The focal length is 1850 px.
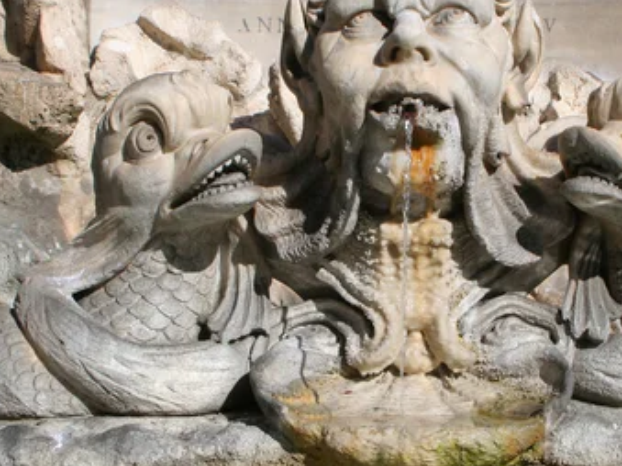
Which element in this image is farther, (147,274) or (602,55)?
(602,55)

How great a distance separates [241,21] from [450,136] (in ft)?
5.58

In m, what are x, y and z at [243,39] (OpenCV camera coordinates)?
(-0.25, -0.71, 6.86)

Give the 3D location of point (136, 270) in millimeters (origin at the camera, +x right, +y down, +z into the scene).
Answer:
(-527, 114, 5648)

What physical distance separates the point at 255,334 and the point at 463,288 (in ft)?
2.12

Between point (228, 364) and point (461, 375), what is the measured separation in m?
0.69

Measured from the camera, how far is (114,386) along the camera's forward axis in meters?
5.40

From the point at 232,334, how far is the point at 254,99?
1331mm

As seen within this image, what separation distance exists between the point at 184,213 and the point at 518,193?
1.06 meters

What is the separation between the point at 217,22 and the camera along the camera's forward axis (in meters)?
6.78

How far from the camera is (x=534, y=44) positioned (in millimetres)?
5803

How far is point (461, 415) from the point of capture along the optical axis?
521 centimetres

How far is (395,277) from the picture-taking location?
559 centimetres

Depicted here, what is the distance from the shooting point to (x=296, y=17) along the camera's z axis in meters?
5.74

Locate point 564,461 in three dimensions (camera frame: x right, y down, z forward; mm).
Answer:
(699, 632, 5098)

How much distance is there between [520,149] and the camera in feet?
19.0

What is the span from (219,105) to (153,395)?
3.00 ft

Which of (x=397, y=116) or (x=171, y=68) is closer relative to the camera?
(x=397, y=116)

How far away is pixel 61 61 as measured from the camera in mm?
6465

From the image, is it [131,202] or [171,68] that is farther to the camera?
[171,68]

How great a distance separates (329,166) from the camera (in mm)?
5706
